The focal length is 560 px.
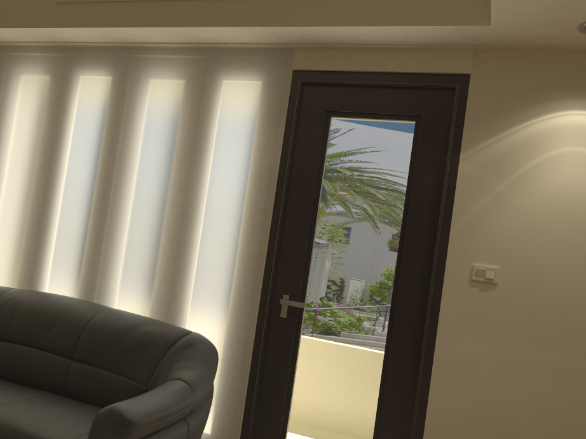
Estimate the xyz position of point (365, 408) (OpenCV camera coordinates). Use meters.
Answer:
(0.39, 1.03, 3.08)

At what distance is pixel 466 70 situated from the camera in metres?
3.01

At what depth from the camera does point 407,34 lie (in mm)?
2955

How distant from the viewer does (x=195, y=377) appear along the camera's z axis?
2.89m

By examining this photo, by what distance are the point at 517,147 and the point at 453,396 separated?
132cm

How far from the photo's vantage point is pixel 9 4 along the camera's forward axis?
376 centimetres

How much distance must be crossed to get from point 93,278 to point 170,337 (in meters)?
0.88

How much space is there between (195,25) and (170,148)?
768mm

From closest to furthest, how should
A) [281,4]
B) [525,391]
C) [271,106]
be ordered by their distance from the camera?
[525,391]
[281,4]
[271,106]

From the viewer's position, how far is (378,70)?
3.17 meters

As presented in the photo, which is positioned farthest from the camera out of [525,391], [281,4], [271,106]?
[271,106]

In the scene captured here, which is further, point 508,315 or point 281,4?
point 281,4

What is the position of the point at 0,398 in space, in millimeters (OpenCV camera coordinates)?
(-1451, 889, 2767)

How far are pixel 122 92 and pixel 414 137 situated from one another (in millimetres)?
1930

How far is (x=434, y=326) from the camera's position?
9.68ft

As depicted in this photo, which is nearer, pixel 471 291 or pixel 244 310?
pixel 471 291

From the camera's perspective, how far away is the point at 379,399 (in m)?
3.04

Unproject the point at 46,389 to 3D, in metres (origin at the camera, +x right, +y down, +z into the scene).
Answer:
(-1.39, 0.96, 3.15)

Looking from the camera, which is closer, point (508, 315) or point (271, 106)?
point (508, 315)

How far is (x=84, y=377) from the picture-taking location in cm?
307

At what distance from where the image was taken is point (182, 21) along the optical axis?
3.29m

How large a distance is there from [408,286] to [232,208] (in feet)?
3.70

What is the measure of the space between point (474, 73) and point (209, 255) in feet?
5.95
